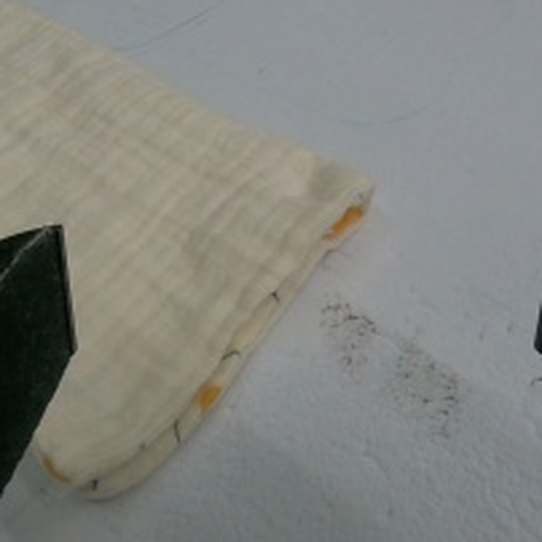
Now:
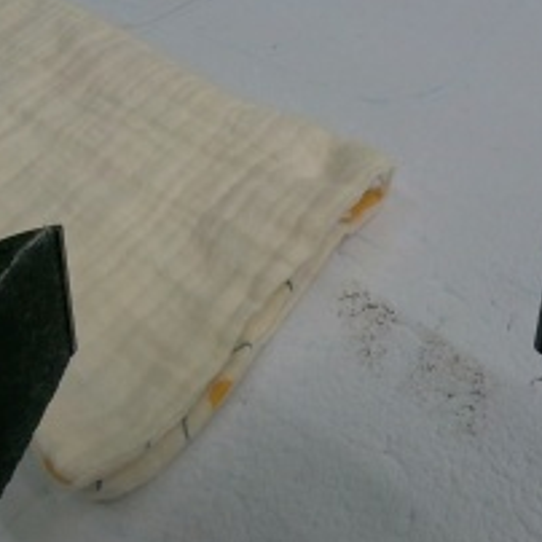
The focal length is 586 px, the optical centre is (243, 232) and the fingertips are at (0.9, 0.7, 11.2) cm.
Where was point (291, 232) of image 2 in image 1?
[277, 246]
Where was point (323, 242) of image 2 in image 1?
[307, 257]
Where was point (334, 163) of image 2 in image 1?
[318, 182]
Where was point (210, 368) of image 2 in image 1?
[201, 375]
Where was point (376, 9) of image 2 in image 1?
[358, 36]
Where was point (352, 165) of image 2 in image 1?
[335, 184]
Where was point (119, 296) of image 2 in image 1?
[113, 306]
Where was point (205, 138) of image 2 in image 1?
[195, 157]
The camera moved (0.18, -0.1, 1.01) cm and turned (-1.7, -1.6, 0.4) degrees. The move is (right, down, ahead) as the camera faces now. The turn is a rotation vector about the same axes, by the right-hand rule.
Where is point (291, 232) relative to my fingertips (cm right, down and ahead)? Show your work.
Match in image 1: (277, 246)
Lens distortion: small
Corrected for the turn = (277, 246) rotated by (1.7, 1.6, -0.4) degrees = (293, 228)
Shift in y = 228 − 232 = -4 px, too small to triangulate
Depth ≈ 17.8 cm
Right of the camera = (x − centre x) × depth ÷ focal length = (291 − 243) × 17.8 ÷ 586 = 1.5 cm
Down from the camera = (y − centre y) × depth ÷ focal length = (232 − 232) × 17.8 ÷ 586 = 0.0 cm
From the fingertips = (right, down, depth) − fingertips = (1.5, 0.0, 17.8) − (0.9, 0.7, 11.2) = (0.6, -0.7, 6.6) cm
Between the fingers? no
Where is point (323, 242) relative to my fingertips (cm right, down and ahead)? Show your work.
Match in image 1: (307, 257)
Lens distortion: small
Corrected for the turn = (307, 257) rotated by (1.7, 1.6, -0.4) degrees = (324, 239)
Shift in y = 239 − 242 = -3 px, too small to triangulate
Depth ≈ 17.9 cm
Right of the camera = (x − centre x) × depth ÷ focal length = (323 − 243) × 17.9 ÷ 586 = 2.4 cm
Down from the camera = (y − centre y) × depth ÷ focal length = (242 − 232) × 17.9 ÷ 586 = 0.3 cm
From the fingertips = (right, down, depth) − fingertips = (2.4, 0.3, 17.9) − (0.9, 0.7, 11.2) = (1.5, -0.4, 6.7) cm
Between the fingers? no
